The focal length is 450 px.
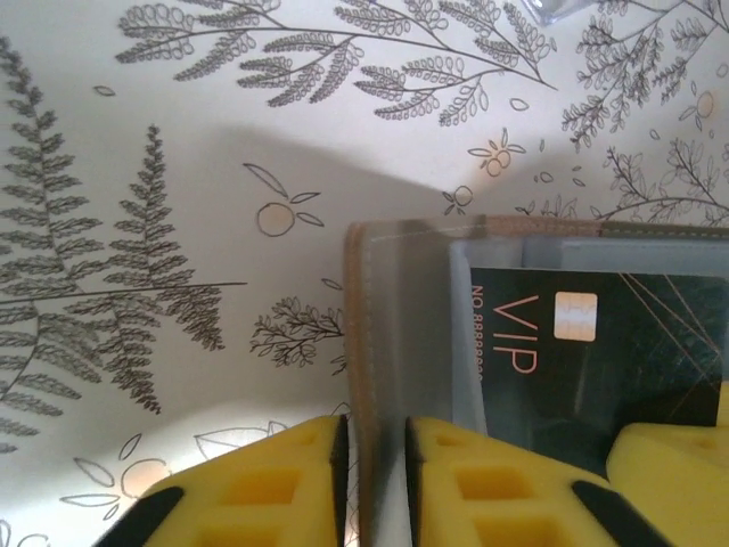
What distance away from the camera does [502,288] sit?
10.6 cm

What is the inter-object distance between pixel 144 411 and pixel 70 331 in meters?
0.024

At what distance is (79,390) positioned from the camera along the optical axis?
0.092m

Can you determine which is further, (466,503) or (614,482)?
(614,482)

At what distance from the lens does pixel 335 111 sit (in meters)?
0.103

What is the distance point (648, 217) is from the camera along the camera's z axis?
157 mm

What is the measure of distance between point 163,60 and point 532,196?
10.3 centimetres

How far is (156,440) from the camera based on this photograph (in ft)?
0.331

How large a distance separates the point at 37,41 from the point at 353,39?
0.061m

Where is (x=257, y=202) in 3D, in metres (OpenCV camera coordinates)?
(-0.025, -0.016, 0.100)

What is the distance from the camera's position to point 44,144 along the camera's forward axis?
3.21 inches

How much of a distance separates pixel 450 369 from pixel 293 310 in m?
0.046

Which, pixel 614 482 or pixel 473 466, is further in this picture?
pixel 614 482

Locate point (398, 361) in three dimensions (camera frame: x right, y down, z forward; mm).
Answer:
(8, 23, 115)

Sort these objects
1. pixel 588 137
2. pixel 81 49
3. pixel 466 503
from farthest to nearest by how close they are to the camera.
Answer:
pixel 588 137
pixel 81 49
pixel 466 503

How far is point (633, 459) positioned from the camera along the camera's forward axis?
94mm

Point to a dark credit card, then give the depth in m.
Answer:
(591, 341), 0.099 m

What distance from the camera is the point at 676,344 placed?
0.095 meters
